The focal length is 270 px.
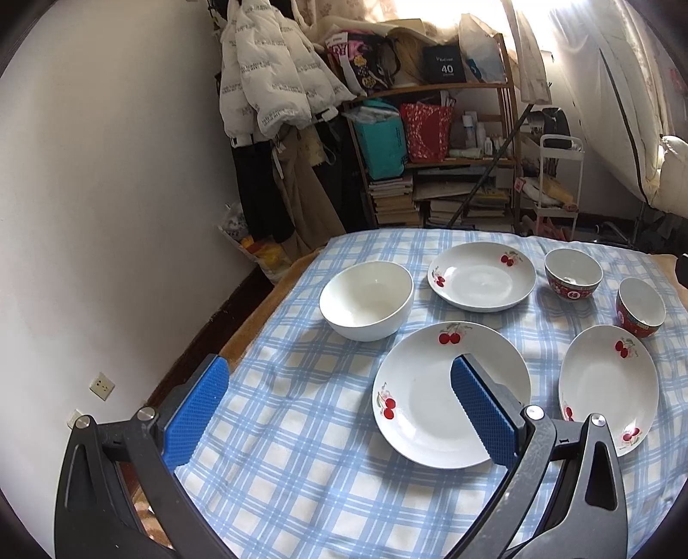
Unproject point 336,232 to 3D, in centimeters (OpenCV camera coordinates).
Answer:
(-1.8, -21.3, 118.2)

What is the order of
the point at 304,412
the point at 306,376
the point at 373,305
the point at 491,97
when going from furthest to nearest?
the point at 491,97, the point at 373,305, the point at 306,376, the point at 304,412

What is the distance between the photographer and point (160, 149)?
80.5cm

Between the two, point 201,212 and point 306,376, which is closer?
point 306,376

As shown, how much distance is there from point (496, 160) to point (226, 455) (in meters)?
1.15

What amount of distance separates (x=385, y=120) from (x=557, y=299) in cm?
85.1

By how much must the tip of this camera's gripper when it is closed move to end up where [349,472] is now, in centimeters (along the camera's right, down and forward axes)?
(1.0, 17.4, 10.3)

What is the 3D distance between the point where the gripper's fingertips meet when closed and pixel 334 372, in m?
0.24

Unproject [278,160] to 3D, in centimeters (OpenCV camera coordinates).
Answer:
(-24.4, -47.5, 95.7)

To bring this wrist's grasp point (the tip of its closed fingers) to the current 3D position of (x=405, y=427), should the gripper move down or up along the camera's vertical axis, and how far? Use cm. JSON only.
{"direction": "down", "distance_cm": 13.1}

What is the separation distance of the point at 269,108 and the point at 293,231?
589 mm

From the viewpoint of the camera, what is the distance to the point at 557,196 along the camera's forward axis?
0.69 meters

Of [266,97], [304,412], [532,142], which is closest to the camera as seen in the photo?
[304,412]

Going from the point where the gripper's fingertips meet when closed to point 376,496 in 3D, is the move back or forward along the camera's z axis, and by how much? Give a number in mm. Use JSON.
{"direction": "forward", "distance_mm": 75}

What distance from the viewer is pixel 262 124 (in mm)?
665

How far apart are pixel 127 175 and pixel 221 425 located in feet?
3.16

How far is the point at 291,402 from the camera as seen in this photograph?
12.73 inches

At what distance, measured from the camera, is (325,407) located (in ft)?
1.00

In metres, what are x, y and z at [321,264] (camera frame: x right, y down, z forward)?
(-0.043, -0.036, 0.600)

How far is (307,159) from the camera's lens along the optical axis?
1.02m

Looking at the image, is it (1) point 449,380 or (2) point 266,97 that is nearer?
(1) point 449,380

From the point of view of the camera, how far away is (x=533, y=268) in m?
0.35

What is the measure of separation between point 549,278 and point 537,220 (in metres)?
0.66

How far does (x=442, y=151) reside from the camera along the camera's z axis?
36.31 inches

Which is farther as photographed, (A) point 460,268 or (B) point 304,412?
(A) point 460,268

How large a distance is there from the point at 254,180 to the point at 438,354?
94.4 centimetres

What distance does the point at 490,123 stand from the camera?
921mm
